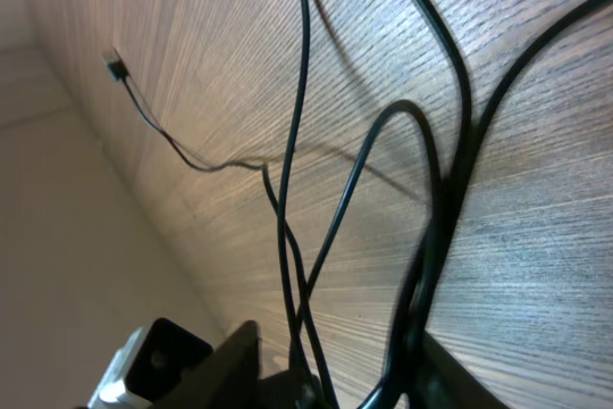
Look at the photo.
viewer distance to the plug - 38 cm
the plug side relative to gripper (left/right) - Left
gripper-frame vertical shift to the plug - 5 cm up
